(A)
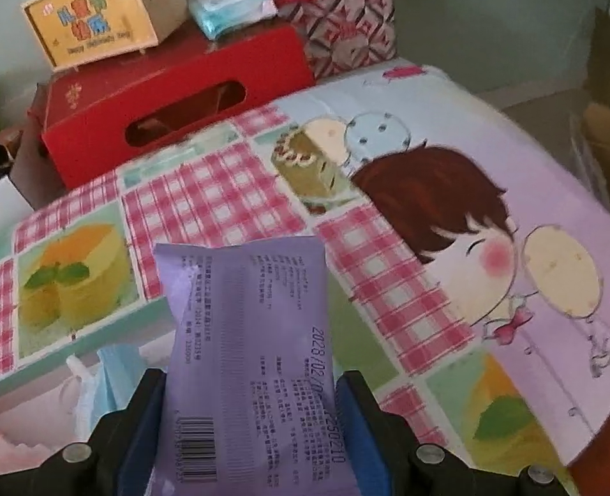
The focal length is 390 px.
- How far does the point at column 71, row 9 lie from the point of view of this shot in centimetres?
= 37.1
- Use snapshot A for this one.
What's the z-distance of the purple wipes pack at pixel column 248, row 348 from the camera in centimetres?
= 10.9
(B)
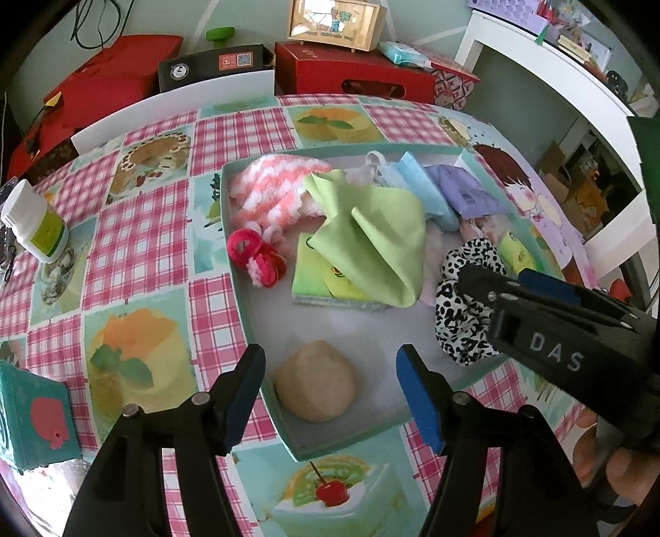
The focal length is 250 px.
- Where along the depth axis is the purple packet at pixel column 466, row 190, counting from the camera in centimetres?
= 19.1
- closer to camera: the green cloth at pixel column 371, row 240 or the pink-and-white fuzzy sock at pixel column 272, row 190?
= green cloth
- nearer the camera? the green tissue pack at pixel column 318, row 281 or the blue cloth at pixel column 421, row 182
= green tissue pack
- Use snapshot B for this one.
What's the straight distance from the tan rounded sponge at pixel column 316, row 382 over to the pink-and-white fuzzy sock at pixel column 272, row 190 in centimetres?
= 13.3
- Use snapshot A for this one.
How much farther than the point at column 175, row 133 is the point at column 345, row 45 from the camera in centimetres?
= 10.3
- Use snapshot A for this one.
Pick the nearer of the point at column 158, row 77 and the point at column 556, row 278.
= point at column 556, row 278
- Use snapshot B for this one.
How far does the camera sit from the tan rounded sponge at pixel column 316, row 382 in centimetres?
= 13.6
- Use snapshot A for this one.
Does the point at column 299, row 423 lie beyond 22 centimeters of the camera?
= no
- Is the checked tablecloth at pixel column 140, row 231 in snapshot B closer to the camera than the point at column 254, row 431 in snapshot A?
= no
